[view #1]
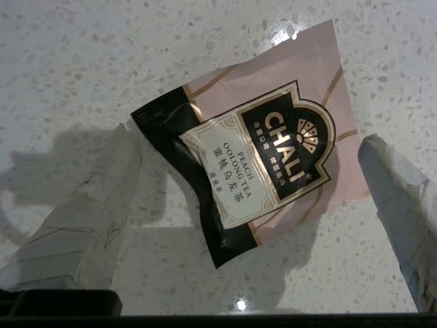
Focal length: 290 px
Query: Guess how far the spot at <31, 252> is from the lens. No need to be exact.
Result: That's 7 cm.
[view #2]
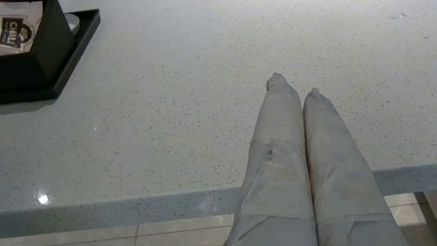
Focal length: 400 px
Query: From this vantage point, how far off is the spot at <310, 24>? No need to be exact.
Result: Around 58 cm.
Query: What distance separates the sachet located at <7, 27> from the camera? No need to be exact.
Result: Estimated at 54 cm.
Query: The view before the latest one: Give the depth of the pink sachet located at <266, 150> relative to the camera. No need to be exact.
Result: It's 13 cm away.
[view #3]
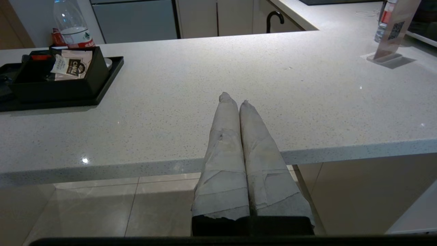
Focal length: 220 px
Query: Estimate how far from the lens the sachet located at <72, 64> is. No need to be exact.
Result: Somewhere near 49 cm.
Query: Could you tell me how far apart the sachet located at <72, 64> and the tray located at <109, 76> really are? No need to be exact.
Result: About 9 cm.
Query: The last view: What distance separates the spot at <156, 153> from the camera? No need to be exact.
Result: I'd estimate 37 cm.
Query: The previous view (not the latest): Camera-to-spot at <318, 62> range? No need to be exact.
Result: It's 50 cm away.
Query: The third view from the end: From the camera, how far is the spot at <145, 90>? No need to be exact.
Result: About 13 cm from the camera.
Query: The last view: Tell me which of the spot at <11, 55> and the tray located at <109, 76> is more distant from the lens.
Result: The more distant is the spot at <11, 55>.
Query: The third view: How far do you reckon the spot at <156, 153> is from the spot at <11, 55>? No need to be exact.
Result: That's roughly 72 cm.
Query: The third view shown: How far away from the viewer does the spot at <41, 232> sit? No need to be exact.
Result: It's 118 cm away.
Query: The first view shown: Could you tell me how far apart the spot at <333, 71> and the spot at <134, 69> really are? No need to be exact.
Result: Estimated: 9 cm.
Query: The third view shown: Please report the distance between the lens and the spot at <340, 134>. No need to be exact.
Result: The camera is 39 cm from the spot at <340, 134>.
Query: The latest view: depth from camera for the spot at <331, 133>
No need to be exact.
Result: It's about 40 cm away.
